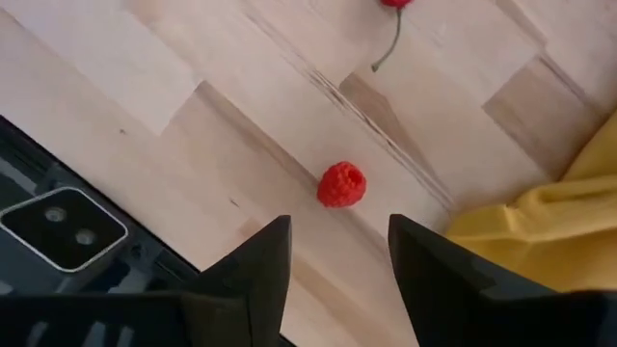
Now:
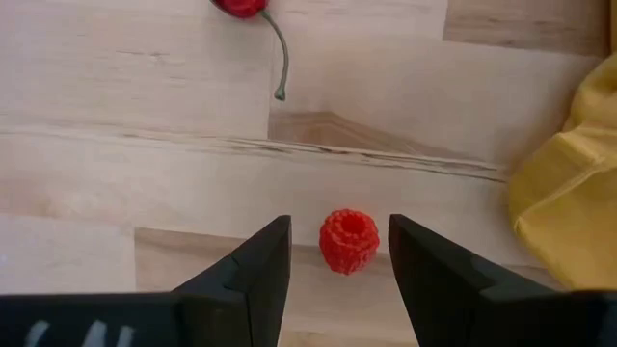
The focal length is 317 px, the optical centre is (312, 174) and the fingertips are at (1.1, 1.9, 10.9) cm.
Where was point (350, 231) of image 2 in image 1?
[352, 179]
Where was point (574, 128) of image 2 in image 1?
[514, 208]
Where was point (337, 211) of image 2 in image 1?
[349, 163]
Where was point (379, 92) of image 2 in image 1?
[425, 110]
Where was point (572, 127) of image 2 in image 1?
[513, 207]
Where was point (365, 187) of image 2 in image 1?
[373, 162]
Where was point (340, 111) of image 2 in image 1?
[393, 105]
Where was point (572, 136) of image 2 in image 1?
[509, 211]
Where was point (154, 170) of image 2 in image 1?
[248, 52]
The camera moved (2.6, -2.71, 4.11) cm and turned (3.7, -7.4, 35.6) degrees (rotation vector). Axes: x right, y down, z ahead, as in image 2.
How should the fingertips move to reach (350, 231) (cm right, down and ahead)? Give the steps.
In image 1: (352, 179)
Lens distortion: small
Corrected for the turn = (352, 179) rotated by (-3.7, 7.4, -35.6) degrees = (393, 161)
Disparity in y = 161 - 231 = -70 px
Pixels from centre = 161 - 174 = -13 px
Depth = (focal length * move down - pixels from centre * move ahead) / disparity = (317 * (-2.71) - (-13) * 4.11) / (-70) = (-859.07 - (-53.43)) / (-70) = -805.64 / (-70) = 11.5 cm
Right of the camera = (x - centre x) * depth / focal length = (350 - 312) * 11.5 / 317 = 1.4 cm
Down from the camera = (y - centre y) * depth / focal length = (231 - 174) * 11.5 / 317 = 2.1 cm
Offset = (right, down, depth) - fingertips = (1.4, 2.1, 11.5) - (1.1, 1.9, 10.9) = (0.3, 0.2, 0.6) cm
Would the fingertips close on that exact spot? yes
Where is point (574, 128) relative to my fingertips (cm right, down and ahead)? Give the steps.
In image 1: (514, 208)
Lens distortion: small
Corrected for the turn = (514, 208) rotated by (-3.7, 7.4, -35.6) degrees = (560, 83)
Disparity in y = 83 - 128 = -45 px
Pixels from centre = 83 - 174 = -91 px
Depth = (focal length * move down - pixels from centre * move ahead) / disparity = (317 * (-2.71) - (-91) * 4.11) / (-45) = (-859.07 - (-374.01)) / (-45) = -485.06 / (-45) = 10.8 cm
Right of the camera ~ 9.1 cm
Down from the camera ~ -1.6 cm
Offset = (right, down, depth) - fingertips = (9.1, -1.6, 10.8) - (1.1, 1.9, 10.9) = (8.0, -3.5, -0.1) cm
Would the fingertips close on that exact spot? no
